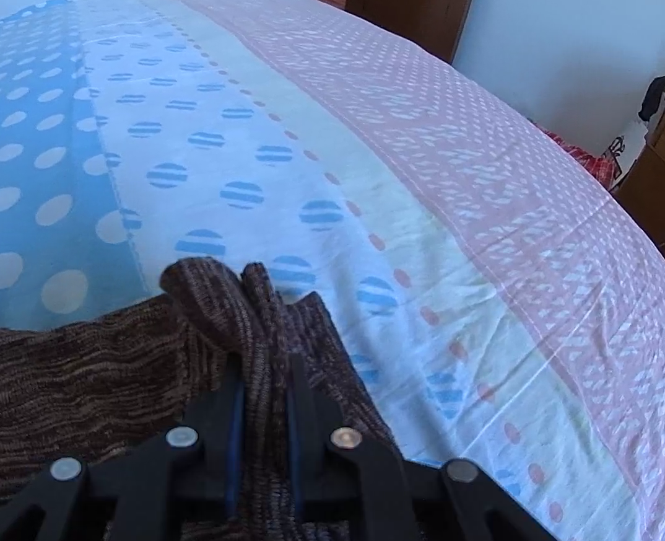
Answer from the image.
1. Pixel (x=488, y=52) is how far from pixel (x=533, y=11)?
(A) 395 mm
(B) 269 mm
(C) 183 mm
A
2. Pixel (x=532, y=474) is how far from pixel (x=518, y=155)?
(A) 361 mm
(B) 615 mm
A
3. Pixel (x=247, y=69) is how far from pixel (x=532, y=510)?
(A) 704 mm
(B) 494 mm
B
